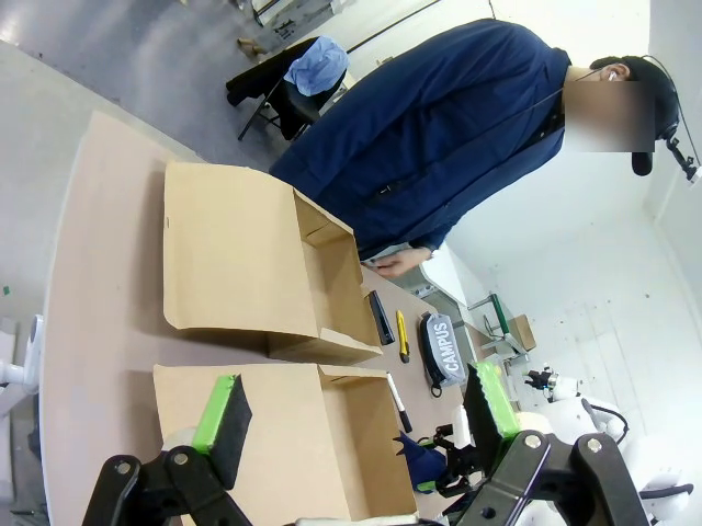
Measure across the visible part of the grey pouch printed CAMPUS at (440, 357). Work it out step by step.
True span ~ 21.0 cm
Opposite edges: (428, 313), (449, 385)
Span in pixels = sqrt((449 - 428)**2 + (385 - 313)**2) = 75 px
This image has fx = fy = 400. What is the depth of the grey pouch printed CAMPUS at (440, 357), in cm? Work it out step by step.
Depth = focal length * true span / span in pixels = 400 * 21.0 / 75 = 112.0 cm
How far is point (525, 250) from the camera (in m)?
3.527
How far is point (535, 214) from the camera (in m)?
3.188
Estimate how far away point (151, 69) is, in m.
1.634
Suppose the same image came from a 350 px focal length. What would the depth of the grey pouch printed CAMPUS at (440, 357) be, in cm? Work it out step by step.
Depth = focal length * true span / span in pixels = 350 * 21.0 / 75 = 98.0 cm
